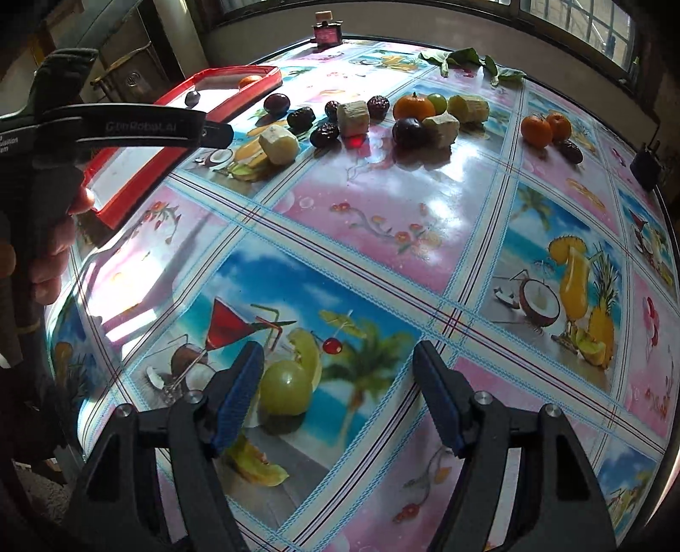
The surface at (353, 202) is at a depth of 16.6 centimetres.
The distance between the camera and the surface at (151, 316) comes out to 14.4 centimetres.
Measured from the camera, the surface at (180, 175) sits behind the surface at (425, 237) by 6.7 centimetres.
The distance separating the surface at (358, 367) and the surface at (180, 175) is roughly 24.4 centimetres.
The estimated depth of the surface at (476, 195) from the camera is 16.0 centimetres.
The segment joining the surface at (425, 237) and the surface at (353, 202) has a length of 5.2 centimetres.
The surface at (358, 367) is at a depth of 12.1 centimetres.
Along the camera's viewing axis, the surface at (362, 167) is 18.1 centimetres out.
